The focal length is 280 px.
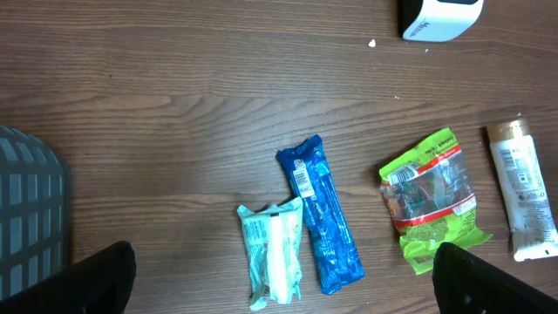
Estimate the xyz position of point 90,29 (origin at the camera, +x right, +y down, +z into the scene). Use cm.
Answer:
(-23.0, -15.6, 33.9)

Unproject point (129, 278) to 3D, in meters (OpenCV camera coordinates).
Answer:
(-0.050, 0.040, 0.093)

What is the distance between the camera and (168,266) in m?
0.344

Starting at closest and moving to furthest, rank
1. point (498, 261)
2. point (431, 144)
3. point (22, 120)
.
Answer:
1. point (22, 120)
2. point (431, 144)
3. point (498, 261)

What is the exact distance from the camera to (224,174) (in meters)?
0.361

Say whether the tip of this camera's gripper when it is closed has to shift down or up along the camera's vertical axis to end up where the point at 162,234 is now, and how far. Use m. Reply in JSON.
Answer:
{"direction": "down", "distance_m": 0.059}

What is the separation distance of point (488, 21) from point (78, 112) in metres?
0.606

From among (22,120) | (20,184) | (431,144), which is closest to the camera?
(20,184)

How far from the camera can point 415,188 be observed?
1.235 feet

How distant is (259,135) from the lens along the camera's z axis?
0.371 meters

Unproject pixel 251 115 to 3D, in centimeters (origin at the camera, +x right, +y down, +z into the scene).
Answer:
(-3.7, -5.5, 37.0)

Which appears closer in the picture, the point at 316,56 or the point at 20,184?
the point at 20,184

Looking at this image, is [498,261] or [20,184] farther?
[498,261]

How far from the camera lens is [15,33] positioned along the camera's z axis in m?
0.324

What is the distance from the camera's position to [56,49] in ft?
1.085

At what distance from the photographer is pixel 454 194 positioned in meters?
0.391

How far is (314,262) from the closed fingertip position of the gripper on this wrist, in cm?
30.5

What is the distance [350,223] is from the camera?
1.278ft

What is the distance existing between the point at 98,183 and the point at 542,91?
67.5 cm

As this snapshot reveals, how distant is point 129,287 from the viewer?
0.093 meters

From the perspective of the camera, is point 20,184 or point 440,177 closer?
point 20,184

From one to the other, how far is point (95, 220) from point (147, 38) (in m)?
0.229

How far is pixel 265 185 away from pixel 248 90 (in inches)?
4.97

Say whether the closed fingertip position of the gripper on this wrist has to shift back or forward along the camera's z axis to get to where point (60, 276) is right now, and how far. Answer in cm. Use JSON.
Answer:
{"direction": "back", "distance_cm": 2.6}

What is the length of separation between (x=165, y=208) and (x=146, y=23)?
0.231m

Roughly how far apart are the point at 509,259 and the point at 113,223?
22.41 inches

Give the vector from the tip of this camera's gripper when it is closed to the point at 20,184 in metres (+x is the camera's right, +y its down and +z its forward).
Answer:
(-0.200, -0.013, 0.122)
